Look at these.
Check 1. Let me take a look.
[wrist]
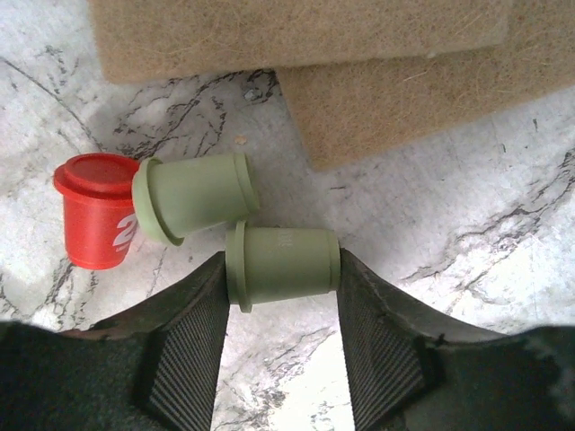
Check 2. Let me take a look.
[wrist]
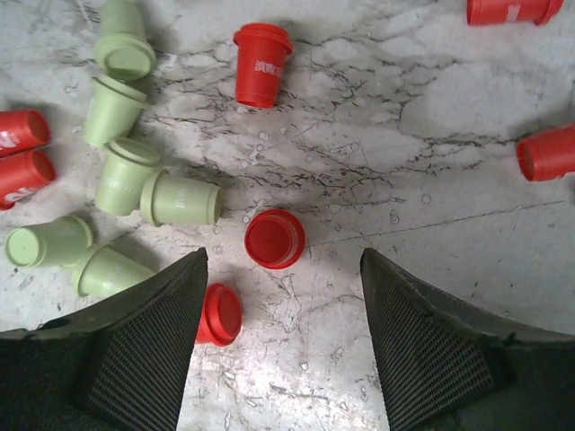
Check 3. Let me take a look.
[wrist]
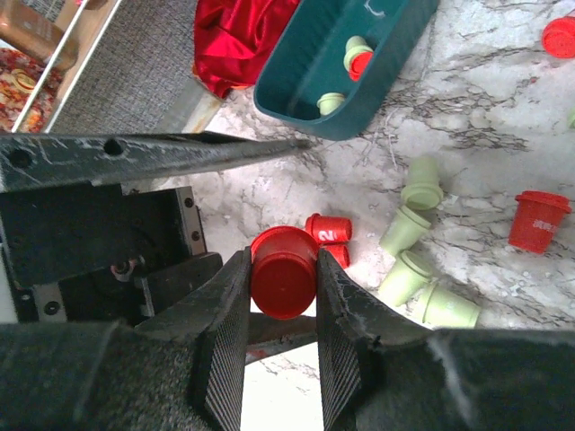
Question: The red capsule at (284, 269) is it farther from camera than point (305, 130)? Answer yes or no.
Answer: no

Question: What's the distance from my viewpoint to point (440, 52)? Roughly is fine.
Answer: It's roughly 38 cm from the lens.

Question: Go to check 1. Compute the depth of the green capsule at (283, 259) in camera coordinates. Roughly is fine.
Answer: Approximately 13 cm.

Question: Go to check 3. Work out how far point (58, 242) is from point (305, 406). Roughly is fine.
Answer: ~29 cm

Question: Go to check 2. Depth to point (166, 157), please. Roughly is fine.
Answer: It's about 24 cm away.

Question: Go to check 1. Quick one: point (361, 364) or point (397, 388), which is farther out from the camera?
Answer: Point (361, 364) is more distant.

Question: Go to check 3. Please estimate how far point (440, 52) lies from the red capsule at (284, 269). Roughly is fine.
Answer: 37 cm or so.

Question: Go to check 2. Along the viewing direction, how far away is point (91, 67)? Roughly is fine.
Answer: It's 25 cm away.

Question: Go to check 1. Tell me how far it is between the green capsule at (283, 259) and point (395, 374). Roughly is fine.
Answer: My estimate is 7 cm.

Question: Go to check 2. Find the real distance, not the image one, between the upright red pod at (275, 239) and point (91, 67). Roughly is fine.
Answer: My estimate is 19 cm.

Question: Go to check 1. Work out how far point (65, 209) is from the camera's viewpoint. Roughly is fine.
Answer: About 14 cm.

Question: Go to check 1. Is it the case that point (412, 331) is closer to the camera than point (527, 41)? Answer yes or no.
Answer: yes

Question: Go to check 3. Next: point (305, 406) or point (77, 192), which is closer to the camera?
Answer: Point (77, 192), it seems.

